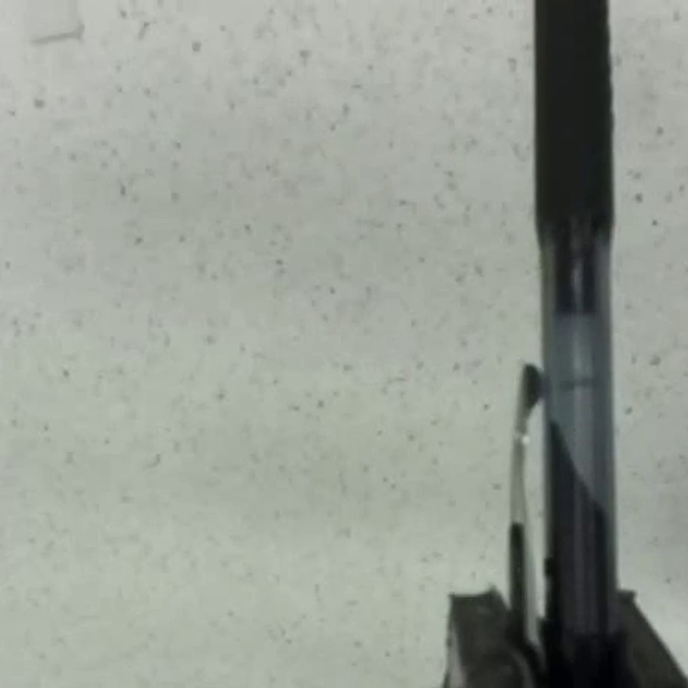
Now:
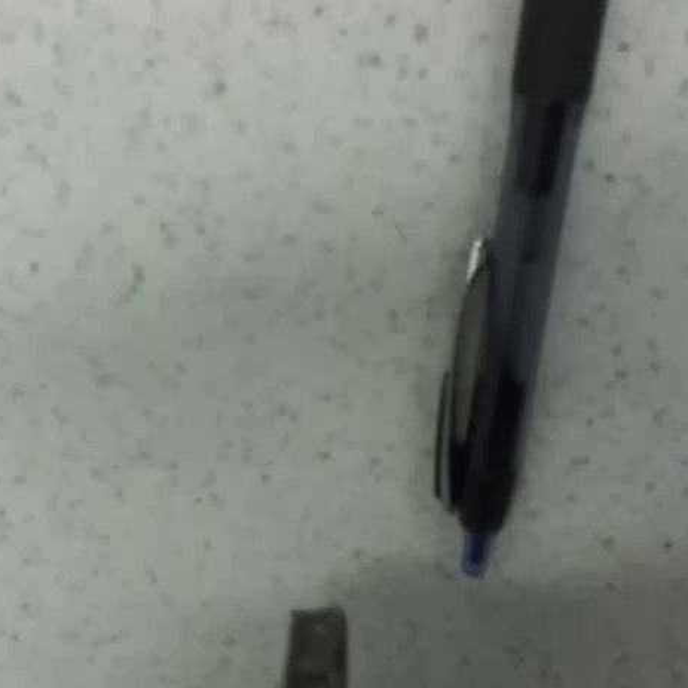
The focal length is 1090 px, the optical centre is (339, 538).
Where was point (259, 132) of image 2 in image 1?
[232, 415]
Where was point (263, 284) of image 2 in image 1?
[215, 477]
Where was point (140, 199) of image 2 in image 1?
[166, 425]
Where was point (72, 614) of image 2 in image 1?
[68, 596]
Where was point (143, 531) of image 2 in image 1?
[120, 568]
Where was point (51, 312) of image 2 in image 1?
[106, 458]
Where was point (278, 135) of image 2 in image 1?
[241, 420]
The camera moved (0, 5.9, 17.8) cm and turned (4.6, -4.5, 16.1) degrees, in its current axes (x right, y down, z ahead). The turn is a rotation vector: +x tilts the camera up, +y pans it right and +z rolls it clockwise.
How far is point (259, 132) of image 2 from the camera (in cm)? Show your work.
Match in image 1: (232, 415)
Lens distortion: small
With the camera's turn undone = (232, 415) rotated by (-4.6, 4.5, -16.1) degrees = (300, 525)
Parallax in y = 525 - 132 = 393 px
Pixels from centre = 525 - 538 = -13 px
Depth = (focal length · move down - pixels from centre · move ahead) / parallax = (1090 · 5.9 - (-13) · 17.8) / 393 = (6431 - (-231.4)) / 393 = 6662.4 / 393 = 17.0 cm
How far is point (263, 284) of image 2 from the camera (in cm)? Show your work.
Match in image 1: (215, 477)
Lens distortion: small
With the camera's turn undone = (215, 477) rotated by (-4.6, 4.5, -16.1) degrees = (300, 588)
Parallax in y = 588 - 284 = 304 px
Pixels from centre = 588 - 538 = 50 px
Depth = (focal length · move down - pixels from centre · move ahead) / parallax = (1090 · 5.9 - 50 · 17.8) / 304 = (6431 - 890) / 304 = 5541 / 304 = 18.2 cm
